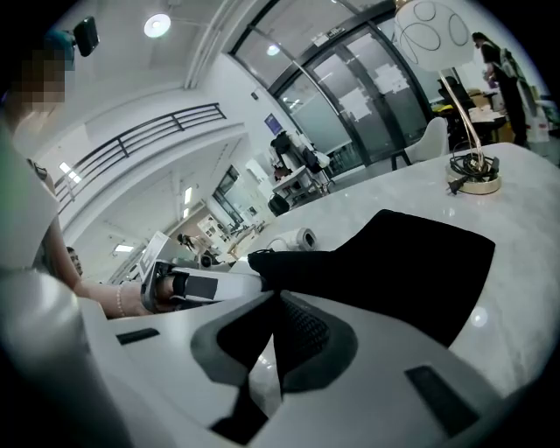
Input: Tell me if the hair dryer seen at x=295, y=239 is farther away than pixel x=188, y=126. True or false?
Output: False
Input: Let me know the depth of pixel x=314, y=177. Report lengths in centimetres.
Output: 268.8 centimetres
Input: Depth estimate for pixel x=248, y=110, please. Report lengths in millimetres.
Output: 2518 millimetres
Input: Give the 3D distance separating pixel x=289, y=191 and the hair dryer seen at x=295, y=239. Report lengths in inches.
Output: 105.0 inches
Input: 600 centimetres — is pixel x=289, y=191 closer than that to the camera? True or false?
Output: True
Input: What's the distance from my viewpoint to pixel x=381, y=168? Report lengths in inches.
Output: 77.1 inches
